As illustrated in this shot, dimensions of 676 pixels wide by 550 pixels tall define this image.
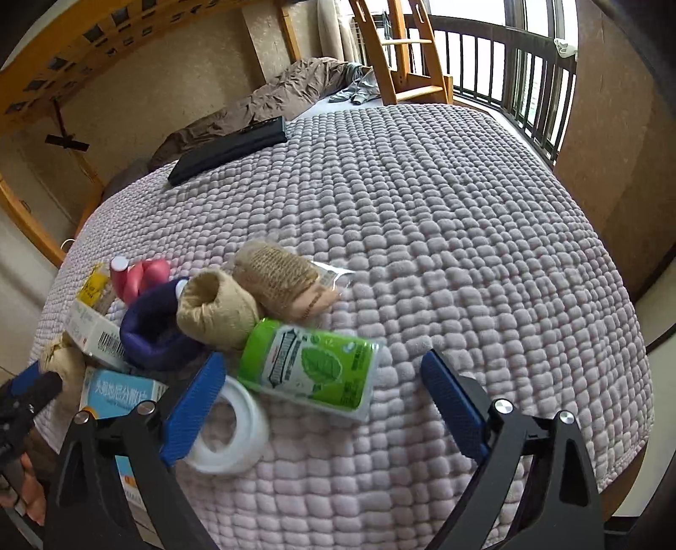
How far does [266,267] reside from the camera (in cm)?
13.7

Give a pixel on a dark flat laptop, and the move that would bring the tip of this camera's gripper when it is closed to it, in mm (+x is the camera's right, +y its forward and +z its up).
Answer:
(230, 146), offset (-112, 130, 197)

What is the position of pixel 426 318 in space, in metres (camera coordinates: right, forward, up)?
(0.051, 0.125, -0.017)

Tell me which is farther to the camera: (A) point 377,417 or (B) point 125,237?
(B) point 125,237

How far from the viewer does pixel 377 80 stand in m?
0.836

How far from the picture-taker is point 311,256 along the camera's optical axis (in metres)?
0.161

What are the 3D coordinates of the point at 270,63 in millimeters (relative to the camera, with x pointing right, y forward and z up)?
(-477, 1600, 1896)

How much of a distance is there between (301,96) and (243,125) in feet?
1.448

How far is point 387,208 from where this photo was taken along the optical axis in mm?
171

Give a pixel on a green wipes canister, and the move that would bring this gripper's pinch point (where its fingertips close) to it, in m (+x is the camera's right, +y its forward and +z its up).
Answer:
(313,368), offset (-0.006, -0.026, 0.002)

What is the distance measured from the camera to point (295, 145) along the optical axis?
0.810ft

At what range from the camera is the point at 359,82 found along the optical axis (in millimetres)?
1282

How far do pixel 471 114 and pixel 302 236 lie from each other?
11.18 inches

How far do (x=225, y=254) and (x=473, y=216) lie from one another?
0.580ft

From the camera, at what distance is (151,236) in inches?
8.69

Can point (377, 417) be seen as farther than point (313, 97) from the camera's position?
No

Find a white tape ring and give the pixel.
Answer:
(228, 427)

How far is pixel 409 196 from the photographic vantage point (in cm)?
17.4

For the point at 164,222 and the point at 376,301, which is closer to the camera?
the point at 376,301

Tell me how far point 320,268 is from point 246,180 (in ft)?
0.480
